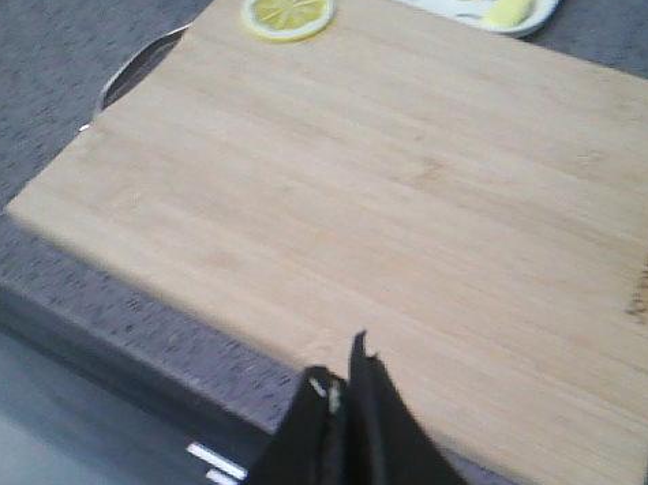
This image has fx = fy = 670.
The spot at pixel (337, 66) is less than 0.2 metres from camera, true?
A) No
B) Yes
A) No
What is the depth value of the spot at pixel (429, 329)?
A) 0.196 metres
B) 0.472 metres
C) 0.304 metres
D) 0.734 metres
C) 0.304 metres
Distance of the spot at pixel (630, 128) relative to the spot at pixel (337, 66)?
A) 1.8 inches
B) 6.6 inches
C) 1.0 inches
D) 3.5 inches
B) 6.6 inches
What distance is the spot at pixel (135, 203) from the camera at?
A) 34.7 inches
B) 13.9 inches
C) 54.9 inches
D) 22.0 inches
B) 13.9 inches
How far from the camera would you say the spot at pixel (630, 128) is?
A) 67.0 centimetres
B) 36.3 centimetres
B) 36.3 centimetres
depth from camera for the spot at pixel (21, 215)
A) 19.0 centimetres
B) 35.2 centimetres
B) 35.2 centimetres
